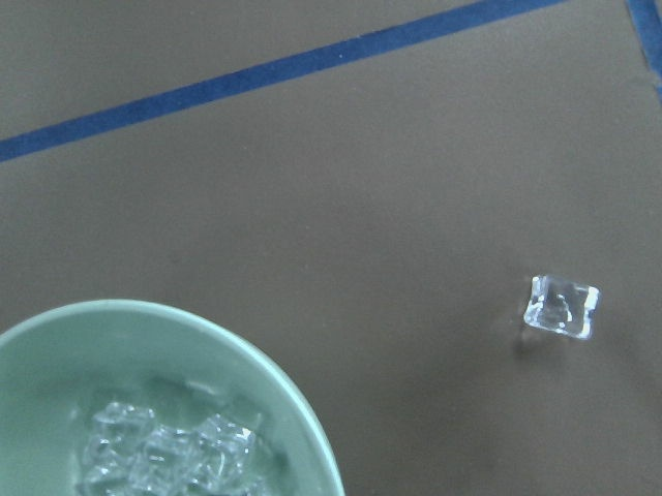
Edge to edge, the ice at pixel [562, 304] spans 2.2 centimeters.
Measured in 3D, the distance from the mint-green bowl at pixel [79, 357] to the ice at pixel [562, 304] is 17.0 centimeters.
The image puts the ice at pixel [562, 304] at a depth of 17.4 centimeters.
